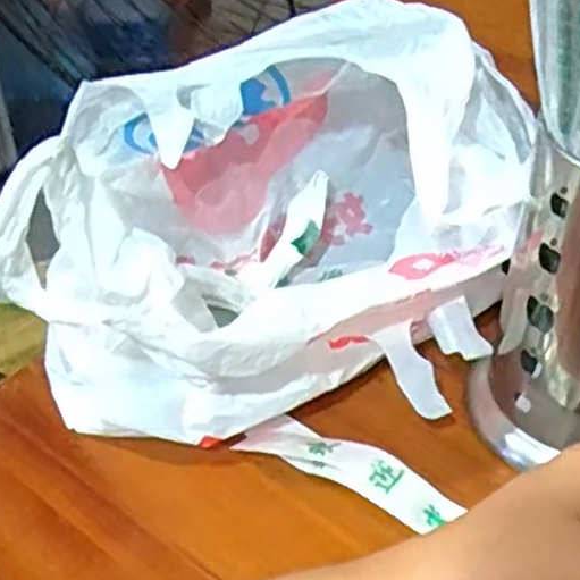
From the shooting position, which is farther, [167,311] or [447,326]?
[447,326]

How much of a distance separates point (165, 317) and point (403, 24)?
19.7 centimetres

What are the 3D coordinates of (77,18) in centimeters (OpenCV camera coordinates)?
(-52.4, -67.0, 213.3)

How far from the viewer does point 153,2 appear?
2.413m

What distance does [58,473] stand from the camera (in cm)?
41.8

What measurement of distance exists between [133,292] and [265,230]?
161mm

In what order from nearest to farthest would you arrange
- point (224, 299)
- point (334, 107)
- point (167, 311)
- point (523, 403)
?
1. point (167, 311)
2. point (523, 403)
3. point (224, 299)
4. point (334, 107)

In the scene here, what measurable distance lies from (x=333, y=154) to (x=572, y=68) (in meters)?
0.233

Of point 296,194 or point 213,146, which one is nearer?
point 213,146

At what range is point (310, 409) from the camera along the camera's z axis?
17.27 inches

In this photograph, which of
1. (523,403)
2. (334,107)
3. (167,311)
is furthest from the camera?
(334,107)

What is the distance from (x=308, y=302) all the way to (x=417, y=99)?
0.119 metres

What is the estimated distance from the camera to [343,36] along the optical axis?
0.430 metres

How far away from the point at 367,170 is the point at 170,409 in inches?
8.09

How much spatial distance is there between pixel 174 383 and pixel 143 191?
9.4cm

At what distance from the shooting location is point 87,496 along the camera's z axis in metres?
0.403

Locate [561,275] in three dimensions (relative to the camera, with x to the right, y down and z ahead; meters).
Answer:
(0.121, -0.007, 0.369)

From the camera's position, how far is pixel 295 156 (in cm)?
51.4

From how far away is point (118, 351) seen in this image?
0.403m

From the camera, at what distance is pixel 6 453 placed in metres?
0.422

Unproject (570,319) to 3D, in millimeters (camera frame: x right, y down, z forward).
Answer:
(129, 14, 378)

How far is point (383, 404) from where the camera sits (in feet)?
1.473

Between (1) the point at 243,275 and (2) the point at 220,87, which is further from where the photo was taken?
(1) the point at 243,275
